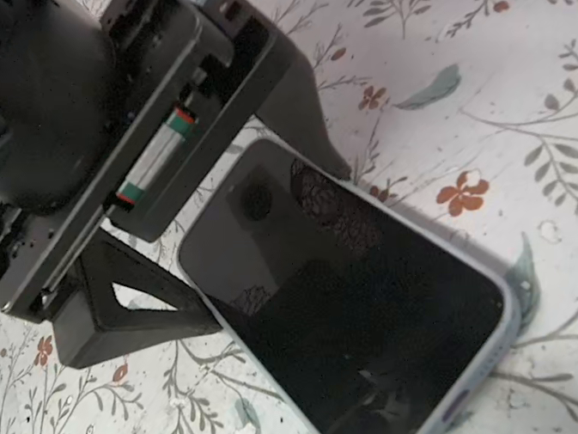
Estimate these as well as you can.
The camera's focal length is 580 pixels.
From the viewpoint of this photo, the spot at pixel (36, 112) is 0.15 m away.
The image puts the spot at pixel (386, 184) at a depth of 0.23 m.
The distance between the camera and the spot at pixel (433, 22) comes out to 0.26 m.
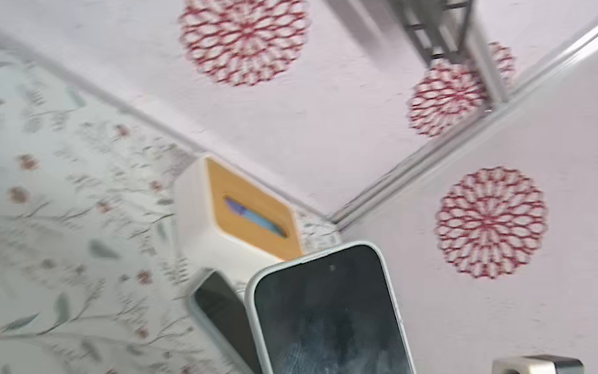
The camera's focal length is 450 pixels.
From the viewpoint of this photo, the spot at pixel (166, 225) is 0.52 m away.
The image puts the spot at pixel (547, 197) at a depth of 0.77 m.
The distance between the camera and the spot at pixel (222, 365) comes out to 0.45 m.
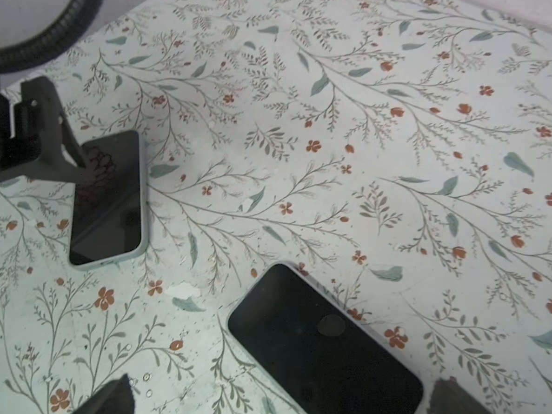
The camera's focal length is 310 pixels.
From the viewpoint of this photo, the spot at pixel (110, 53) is 0.47 m away.
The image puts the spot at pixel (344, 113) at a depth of 0.37 m.
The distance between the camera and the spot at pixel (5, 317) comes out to 0.28 m.
